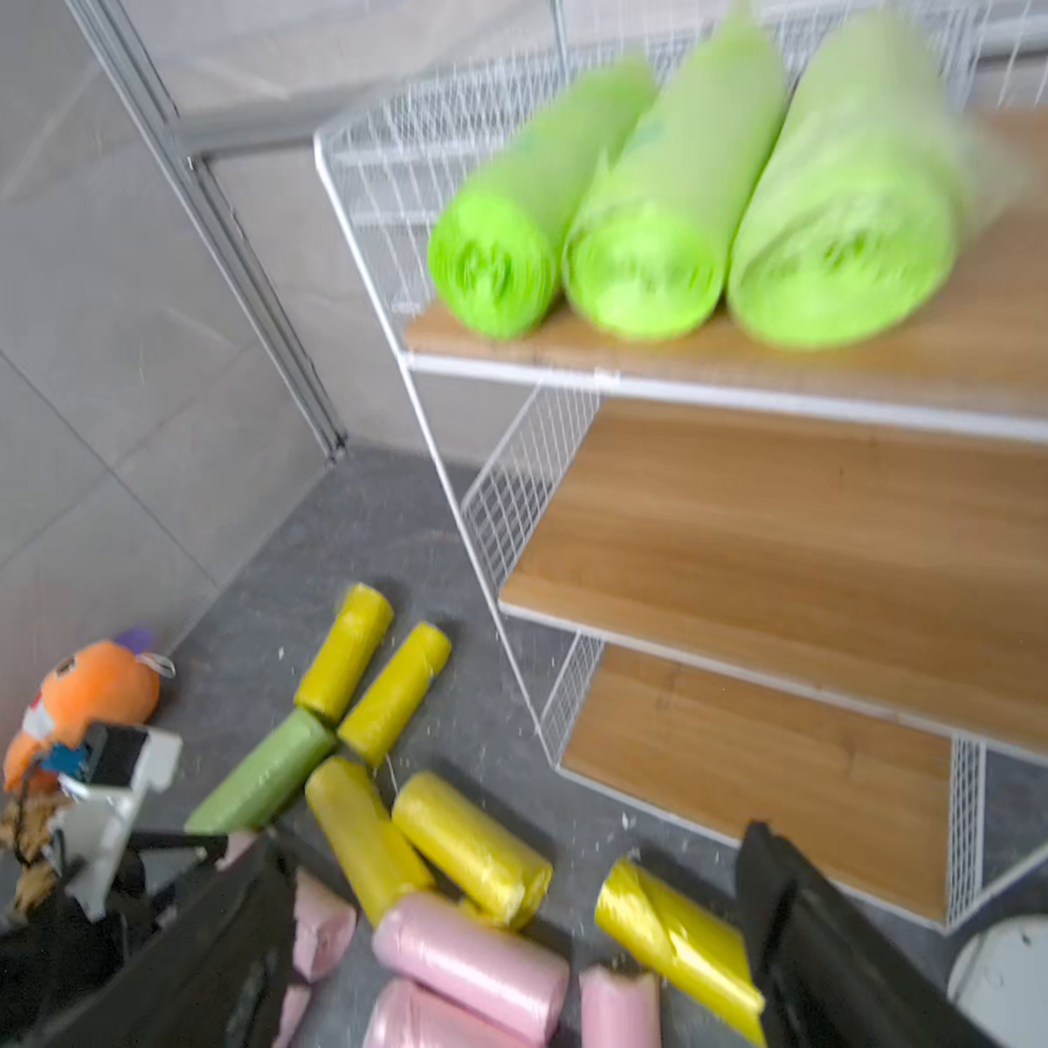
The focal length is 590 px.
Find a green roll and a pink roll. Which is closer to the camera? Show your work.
Green roll: pixel (498, 237), depth ≈ 19.1 cm
Pink roll: pixel (480, 966), depth ≈ 41.3 cm
Depths: 19.1 < 41.3
Closer to the camera: green roll
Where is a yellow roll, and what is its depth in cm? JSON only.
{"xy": [672, 933], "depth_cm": 40.0}
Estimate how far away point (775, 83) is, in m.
0.23
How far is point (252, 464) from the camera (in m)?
0.88
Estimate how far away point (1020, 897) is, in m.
0.41
